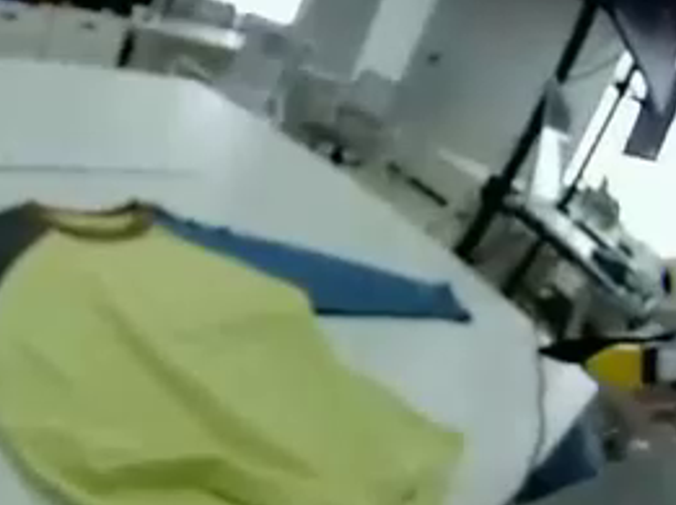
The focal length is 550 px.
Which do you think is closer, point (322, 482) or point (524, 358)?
point (322, 482)

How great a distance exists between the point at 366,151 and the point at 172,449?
12.185 ft

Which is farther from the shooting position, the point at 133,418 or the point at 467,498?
the point at 467,498

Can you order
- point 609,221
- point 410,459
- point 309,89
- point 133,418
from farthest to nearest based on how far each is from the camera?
point 309,89
point 609,221
point 410,459
point 133,418

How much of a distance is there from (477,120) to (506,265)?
311.7 centimetres

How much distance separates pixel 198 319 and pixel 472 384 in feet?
1.059

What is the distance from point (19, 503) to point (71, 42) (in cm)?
251.6

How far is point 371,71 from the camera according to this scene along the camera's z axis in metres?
4.016

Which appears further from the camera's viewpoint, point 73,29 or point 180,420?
point 73,29

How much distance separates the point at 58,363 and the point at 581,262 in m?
0.886

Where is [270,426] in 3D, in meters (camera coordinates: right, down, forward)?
(-0.043, 0.116, 0.357)

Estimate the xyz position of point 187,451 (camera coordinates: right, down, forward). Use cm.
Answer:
(-8.7, 11.8, 30.3)

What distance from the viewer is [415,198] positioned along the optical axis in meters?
4.821

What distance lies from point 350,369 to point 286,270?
15.7cm

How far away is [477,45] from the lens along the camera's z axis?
478.8 cm

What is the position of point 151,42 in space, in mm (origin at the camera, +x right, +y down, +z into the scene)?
(-1049, -1335, 3105)

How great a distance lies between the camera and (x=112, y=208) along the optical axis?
0.548m

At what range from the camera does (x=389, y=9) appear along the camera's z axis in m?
4.283

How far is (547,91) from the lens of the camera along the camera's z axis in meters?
1.027

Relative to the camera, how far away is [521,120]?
15.102ft

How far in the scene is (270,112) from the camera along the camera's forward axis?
2758 millimetres

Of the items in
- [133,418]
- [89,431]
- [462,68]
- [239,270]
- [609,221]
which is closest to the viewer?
[89,431]

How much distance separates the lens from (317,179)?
1.005 meters
